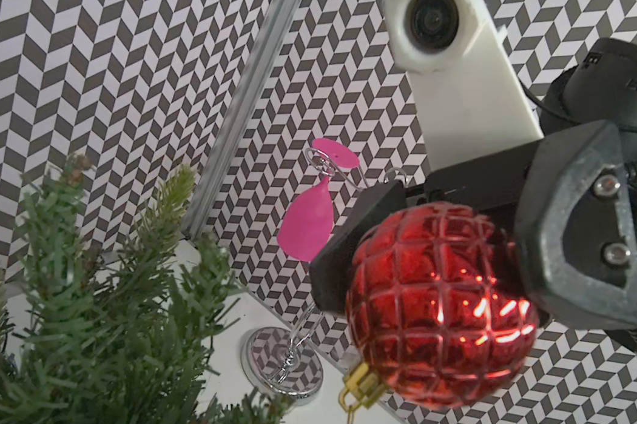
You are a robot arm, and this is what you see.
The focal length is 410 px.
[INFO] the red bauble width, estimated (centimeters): 4.9
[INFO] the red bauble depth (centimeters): 10.8
